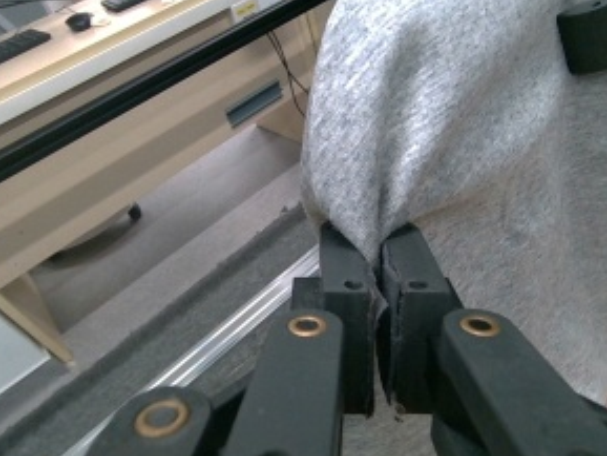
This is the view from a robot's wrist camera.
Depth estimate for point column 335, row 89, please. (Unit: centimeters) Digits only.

10.1

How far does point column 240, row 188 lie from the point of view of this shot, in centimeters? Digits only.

178.3

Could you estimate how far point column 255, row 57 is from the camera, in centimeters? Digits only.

138.5

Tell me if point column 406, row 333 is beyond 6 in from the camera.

nope

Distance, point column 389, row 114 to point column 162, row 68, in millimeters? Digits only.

872

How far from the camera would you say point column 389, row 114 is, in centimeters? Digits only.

10.4

